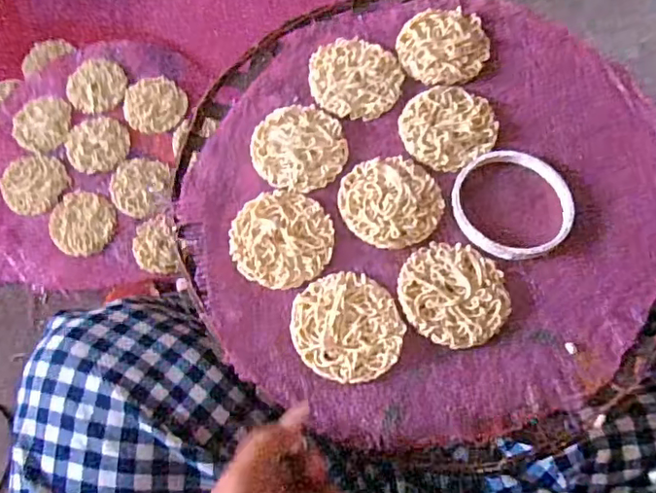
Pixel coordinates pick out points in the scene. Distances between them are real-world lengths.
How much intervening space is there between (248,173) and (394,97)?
139 mm

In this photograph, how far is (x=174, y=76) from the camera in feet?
2.35

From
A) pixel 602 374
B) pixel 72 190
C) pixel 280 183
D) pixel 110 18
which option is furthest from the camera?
pixel 110 18

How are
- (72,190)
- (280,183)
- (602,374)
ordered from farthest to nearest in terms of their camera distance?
(72,190) > (280,183) > (602,374)

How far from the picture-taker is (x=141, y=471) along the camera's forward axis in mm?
385

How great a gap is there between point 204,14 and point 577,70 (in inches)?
19.70

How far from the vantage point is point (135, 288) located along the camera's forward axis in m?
0.63

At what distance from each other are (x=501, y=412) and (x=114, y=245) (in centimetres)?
46.4

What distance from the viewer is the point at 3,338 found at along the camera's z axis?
624 millimetres

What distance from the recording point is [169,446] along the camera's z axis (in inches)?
15.43

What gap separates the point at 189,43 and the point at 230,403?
51.4cm

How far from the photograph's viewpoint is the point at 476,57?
0.48m

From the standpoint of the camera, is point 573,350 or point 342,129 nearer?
point 573,350

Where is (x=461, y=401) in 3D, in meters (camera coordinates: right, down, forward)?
(0.088, 0.103, 0.390)

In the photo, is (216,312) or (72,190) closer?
(216,312)

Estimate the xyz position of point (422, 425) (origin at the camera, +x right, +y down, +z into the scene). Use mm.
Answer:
(61, 117, 382)

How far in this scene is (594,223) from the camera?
0.44m

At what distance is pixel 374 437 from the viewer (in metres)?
0.38

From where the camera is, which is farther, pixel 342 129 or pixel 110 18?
pixel 110 18

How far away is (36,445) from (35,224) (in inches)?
13.36

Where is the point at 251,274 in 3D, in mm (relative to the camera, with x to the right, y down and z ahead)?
(-58, 20, 418)

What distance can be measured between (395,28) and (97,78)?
42.1 cm

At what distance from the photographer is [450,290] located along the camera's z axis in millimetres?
408
